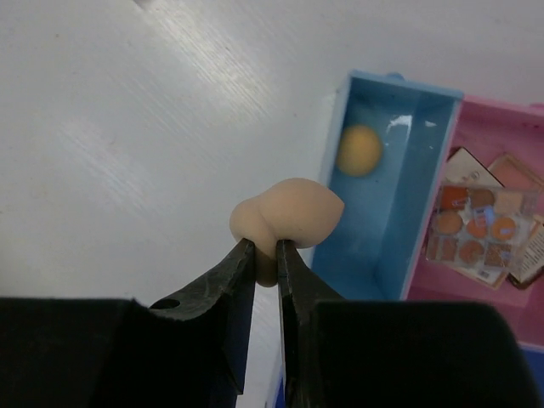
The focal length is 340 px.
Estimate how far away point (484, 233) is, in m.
0.255
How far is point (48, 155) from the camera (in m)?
0.309
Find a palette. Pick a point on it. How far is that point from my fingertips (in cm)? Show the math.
Where the fingertips would meet: at (266, 244), depth ≈ 14.9 cm
Palette: at (482, 224), depth ≈ 25.4 cm
Ahead = object depth - fingertip depth = 25.4 - 14.9 = 10.5 cm
Right of the fingertips ≈ 16.2 cm
Down from the fingertips ≈ -0.1 cm
Total distance = √(ahead² + right² + down²) = √(10.5² + 16.2² + (-0.1)²) = 19.3 cm
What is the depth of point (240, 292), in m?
0.096
